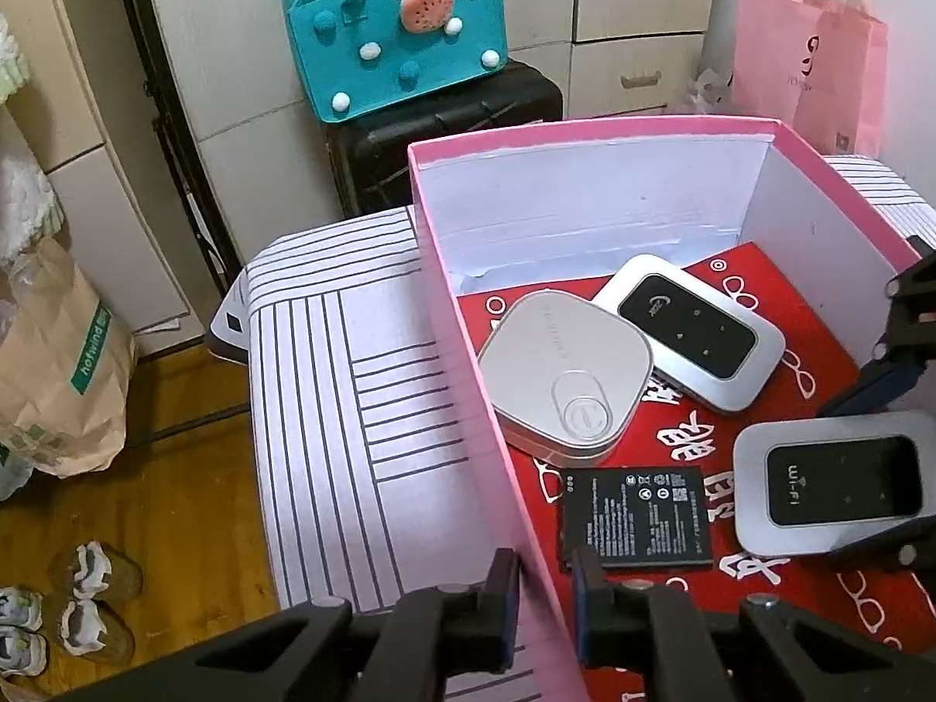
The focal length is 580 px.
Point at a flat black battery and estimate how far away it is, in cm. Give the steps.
Pixel: (632, 519)
Endpoints: (558, 520), (709, 517)
Apparent size = sqrt((709 - 558)^2 + (520 - 517)^2) = 151 px
Physical size: about 6.5 cm
Depth = focal length * physical size / apparent size = 580 * 6.5 / 151 = 25.0 cm
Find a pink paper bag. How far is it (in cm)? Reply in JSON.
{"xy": [811, 64], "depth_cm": 78.5}
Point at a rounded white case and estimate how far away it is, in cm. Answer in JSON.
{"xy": [564, 378], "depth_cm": 25.6}
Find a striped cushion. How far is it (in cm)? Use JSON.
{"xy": [348, 412], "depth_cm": 28.5}
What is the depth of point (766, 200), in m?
0.307
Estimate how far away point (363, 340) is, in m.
0.311
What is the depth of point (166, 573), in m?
0.888
